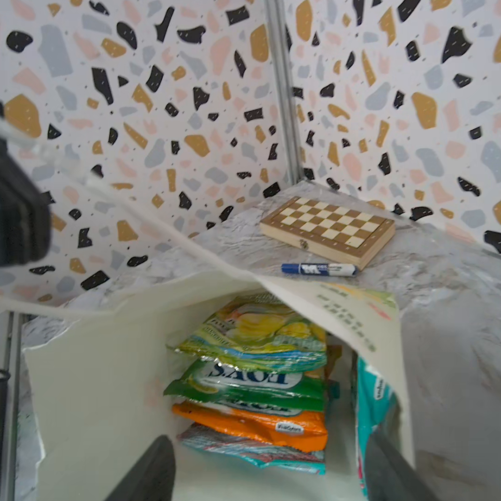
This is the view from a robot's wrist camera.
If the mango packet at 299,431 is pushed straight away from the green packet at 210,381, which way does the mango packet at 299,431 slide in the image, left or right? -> right
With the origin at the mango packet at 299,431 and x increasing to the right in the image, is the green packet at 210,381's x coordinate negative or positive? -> negative
